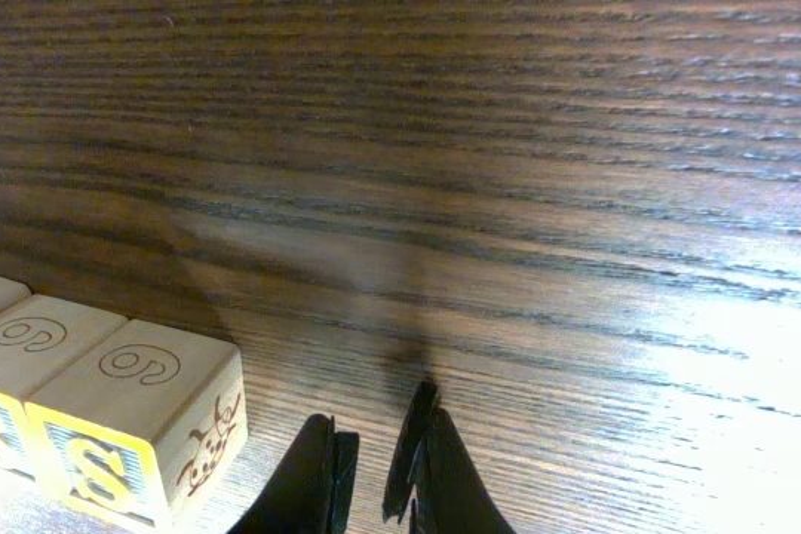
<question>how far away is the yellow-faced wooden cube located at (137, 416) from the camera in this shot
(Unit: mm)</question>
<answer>90</answer>
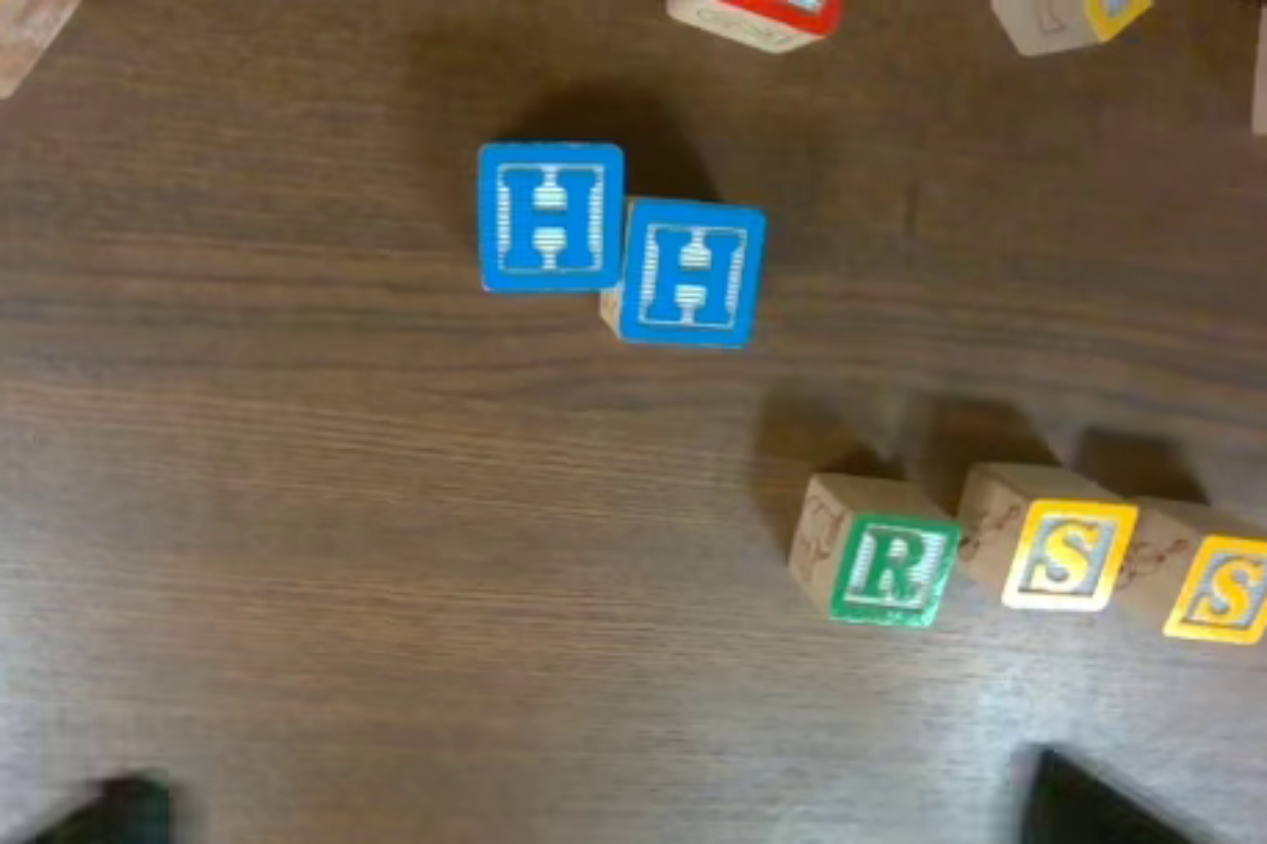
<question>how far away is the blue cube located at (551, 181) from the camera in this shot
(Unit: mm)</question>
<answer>189</answer>
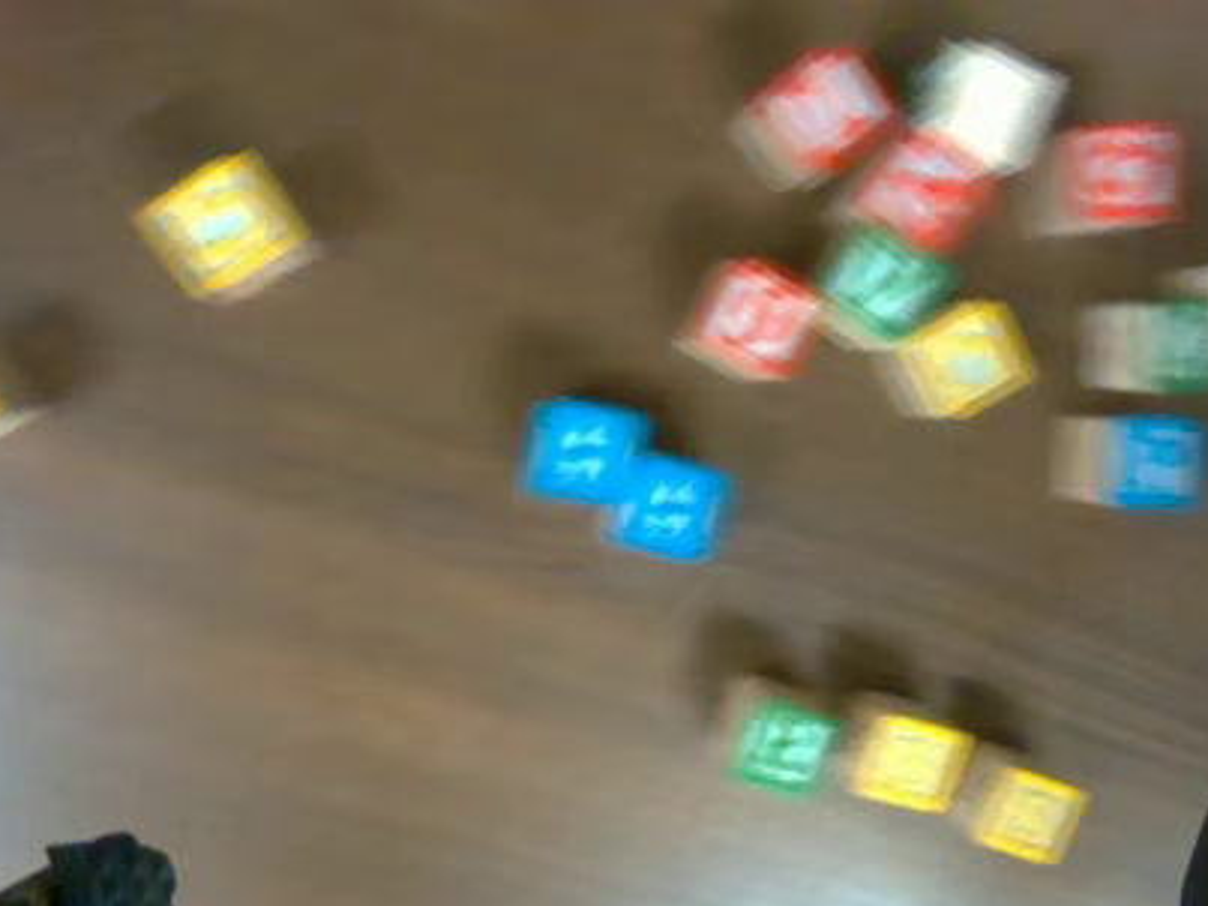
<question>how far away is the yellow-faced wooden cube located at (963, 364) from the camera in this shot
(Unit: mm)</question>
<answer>326</answer>
